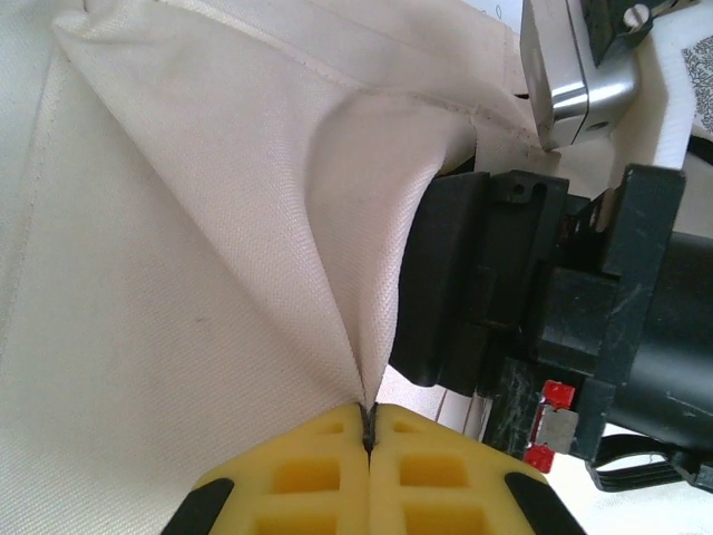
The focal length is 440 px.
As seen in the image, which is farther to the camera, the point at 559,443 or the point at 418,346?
the point at 418,346

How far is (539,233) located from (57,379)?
0.171m

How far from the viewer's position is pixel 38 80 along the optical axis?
6.95 inches

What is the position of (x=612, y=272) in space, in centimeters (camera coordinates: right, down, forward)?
(4.8, 0.1, 8.3)

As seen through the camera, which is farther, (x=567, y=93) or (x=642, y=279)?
(x=567, y=93)

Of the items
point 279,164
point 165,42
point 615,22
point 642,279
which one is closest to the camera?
point 642,279

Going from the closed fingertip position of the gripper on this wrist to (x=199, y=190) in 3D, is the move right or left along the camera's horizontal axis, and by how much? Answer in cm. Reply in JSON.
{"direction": "left", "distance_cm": 5.6}

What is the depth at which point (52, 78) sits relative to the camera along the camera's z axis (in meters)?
0.178

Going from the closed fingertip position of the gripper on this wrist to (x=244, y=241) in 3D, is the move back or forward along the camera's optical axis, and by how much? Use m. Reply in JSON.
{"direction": "forward", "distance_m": 0.039}

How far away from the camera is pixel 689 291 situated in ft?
0.323

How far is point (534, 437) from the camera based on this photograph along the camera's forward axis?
0.299 feet

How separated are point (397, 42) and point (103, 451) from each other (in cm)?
21.0

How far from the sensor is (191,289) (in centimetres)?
16.2

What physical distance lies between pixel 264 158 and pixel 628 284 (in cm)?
11.7

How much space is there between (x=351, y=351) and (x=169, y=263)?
0.092 m

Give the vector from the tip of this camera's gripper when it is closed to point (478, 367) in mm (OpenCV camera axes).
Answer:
(28, -9, 17)

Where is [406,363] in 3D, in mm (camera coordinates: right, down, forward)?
(12, 26, 116)

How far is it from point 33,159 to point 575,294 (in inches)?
7.91

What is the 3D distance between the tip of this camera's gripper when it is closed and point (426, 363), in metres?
0.026

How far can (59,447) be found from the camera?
149mm

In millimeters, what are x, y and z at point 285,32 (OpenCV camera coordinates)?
(-34, -106, 194)

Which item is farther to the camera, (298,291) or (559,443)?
(298,291)

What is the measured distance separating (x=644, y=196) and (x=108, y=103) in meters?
0.182

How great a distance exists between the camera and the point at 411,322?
0.116 metres

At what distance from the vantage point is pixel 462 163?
174 millimetres

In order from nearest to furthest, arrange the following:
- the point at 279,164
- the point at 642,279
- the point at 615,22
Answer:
1. the point at 642,279
2. the point at 615,22
3. the point at 279,164

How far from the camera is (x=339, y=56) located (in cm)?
19.7
